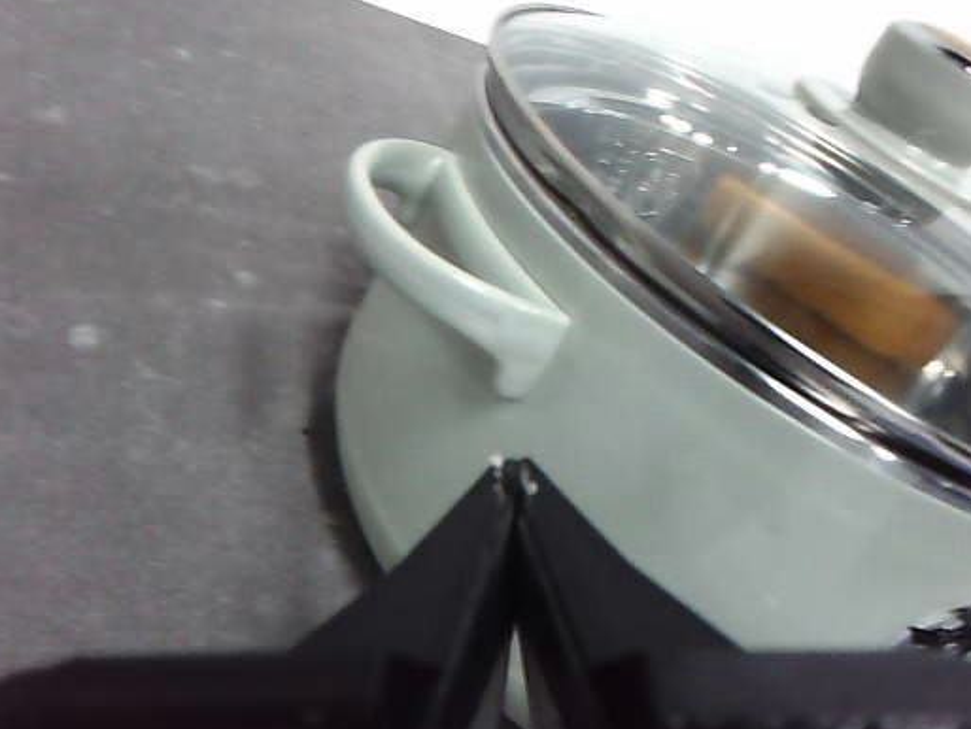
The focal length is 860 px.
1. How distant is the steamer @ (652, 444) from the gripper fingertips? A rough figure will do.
2 inches
